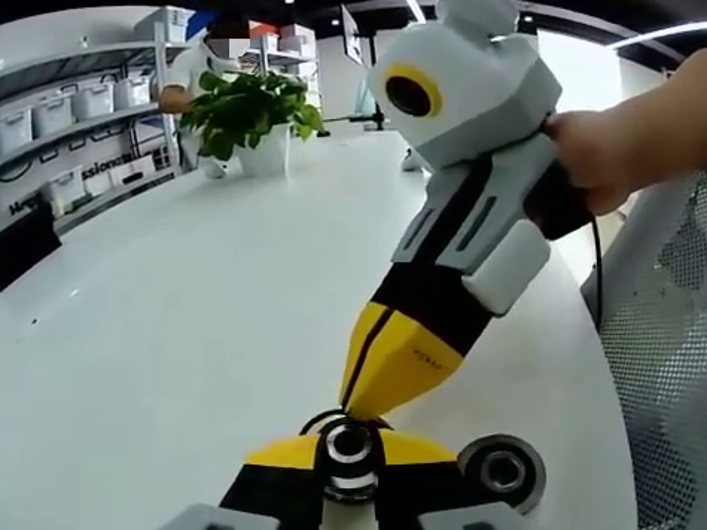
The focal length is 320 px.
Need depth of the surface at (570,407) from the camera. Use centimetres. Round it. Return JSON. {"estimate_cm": 13}
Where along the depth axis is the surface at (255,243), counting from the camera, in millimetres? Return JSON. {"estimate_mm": 364}
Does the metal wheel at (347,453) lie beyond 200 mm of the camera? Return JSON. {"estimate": false}
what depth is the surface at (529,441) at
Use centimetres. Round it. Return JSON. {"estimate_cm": 12}
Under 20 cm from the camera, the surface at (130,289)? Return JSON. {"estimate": false}
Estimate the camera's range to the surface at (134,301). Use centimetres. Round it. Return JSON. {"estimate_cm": 27}
